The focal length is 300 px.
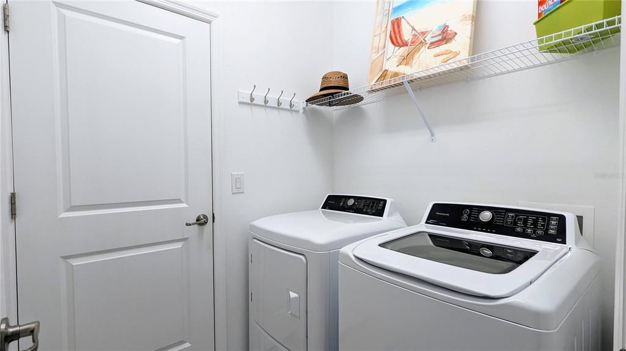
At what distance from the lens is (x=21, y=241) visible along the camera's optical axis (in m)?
1.25

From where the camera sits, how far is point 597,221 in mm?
1182

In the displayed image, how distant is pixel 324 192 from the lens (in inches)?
90.4

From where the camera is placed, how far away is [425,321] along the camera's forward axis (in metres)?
0.85

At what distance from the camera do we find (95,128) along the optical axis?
141 centimetres

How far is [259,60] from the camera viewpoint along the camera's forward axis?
1.92 m

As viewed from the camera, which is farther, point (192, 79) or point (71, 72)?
point (192, 79)

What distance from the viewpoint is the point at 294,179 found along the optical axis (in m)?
2.11

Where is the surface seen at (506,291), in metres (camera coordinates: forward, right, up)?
(0.73, 0.47, -0.28)

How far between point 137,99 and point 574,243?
76.5 inches

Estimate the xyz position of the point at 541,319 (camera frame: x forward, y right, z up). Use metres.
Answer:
(0.67, 0.51, -0.32)

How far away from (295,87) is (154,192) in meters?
1.14

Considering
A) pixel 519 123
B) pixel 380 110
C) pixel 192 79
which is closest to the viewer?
pixel 519 123

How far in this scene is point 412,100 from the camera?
5.43 ft

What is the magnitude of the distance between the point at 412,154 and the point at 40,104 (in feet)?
6.06

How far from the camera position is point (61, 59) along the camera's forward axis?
1.33 m

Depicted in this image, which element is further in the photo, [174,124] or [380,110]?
[380,110]

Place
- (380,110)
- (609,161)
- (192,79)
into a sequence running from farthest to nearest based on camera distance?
1. (380,110)
2. (192,79)
3. (609,161)

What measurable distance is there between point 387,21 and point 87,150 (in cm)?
175

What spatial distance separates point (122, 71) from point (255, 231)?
1040 millimetres

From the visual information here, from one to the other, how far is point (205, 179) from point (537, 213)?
1595mm

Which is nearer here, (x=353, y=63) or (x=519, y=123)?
(x=519, y=123)

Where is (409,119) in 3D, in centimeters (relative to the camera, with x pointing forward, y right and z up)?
(182, 58, 34)
